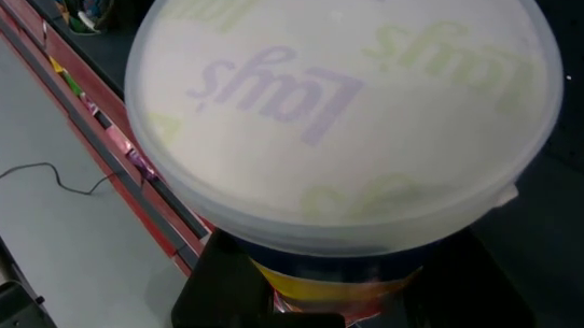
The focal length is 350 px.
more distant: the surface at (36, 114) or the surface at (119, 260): The surface at (36, 114).
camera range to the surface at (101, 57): 1.6 ft.
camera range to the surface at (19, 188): 4.7 ft.
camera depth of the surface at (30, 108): 5.4 ft.
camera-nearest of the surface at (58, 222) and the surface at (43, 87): The surface at (58, 222).
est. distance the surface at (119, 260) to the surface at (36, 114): 2.8 ft.
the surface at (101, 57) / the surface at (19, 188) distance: 4.2 ft.
